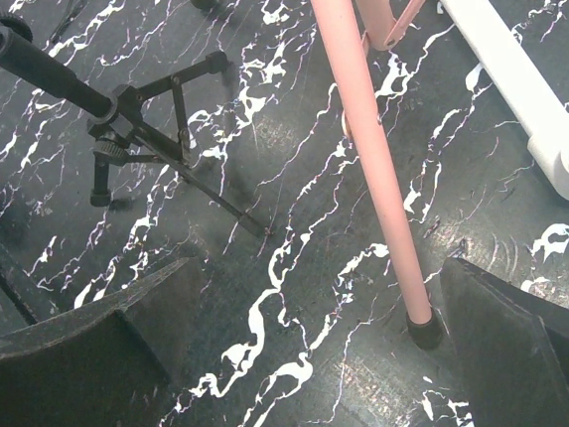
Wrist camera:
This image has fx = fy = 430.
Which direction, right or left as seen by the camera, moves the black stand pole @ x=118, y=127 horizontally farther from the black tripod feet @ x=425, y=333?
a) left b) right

a

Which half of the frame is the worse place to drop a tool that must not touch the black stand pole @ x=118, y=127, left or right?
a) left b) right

a

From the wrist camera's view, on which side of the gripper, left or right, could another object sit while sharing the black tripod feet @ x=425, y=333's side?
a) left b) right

b

